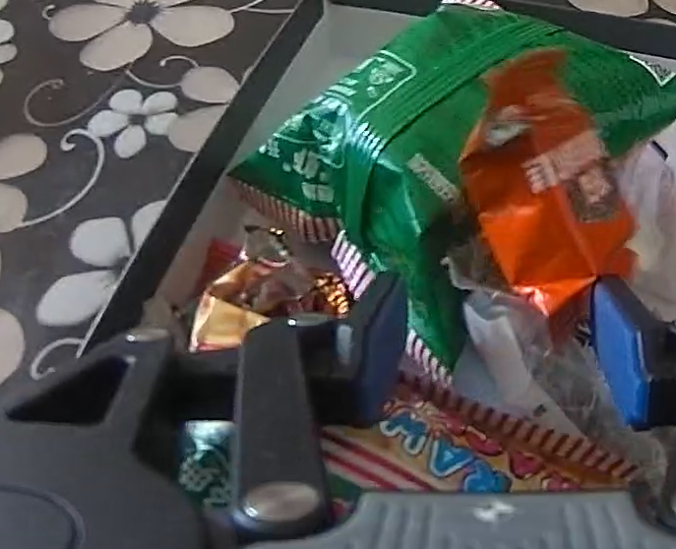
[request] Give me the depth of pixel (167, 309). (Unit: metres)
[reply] 0.227 m from the camera.
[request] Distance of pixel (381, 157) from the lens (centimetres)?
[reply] Roughly 19.2 cm.
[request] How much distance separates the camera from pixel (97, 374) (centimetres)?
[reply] Its depth is about 8.7 cm.
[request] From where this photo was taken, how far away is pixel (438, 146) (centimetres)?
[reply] The camera is 18.9 cm from pixel (438, 146).
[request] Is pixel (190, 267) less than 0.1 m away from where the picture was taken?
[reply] no
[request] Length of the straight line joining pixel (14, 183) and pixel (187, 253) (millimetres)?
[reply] Straight line: 113 mm.
